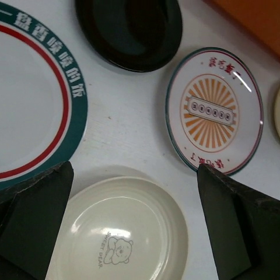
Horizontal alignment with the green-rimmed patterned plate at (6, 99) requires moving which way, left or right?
left
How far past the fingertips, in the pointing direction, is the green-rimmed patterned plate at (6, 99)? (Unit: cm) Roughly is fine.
about 10 centimetres
